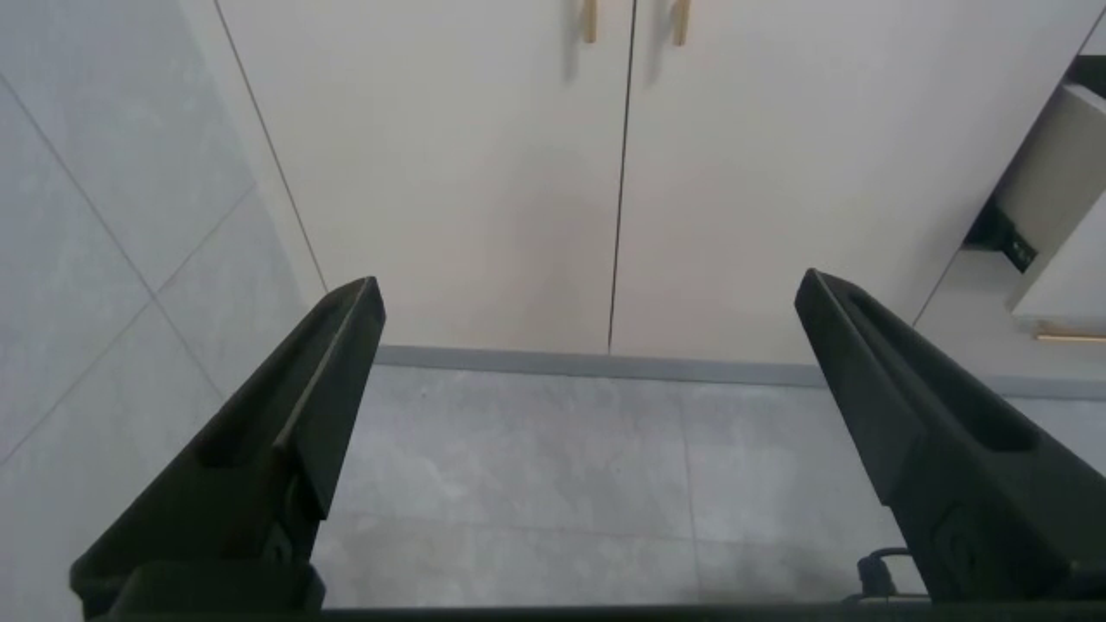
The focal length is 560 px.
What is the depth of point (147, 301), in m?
0.522
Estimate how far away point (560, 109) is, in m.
0.591
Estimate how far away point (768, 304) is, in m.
0.764
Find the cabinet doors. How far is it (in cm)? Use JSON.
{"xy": [519, 156], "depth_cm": 63.5}
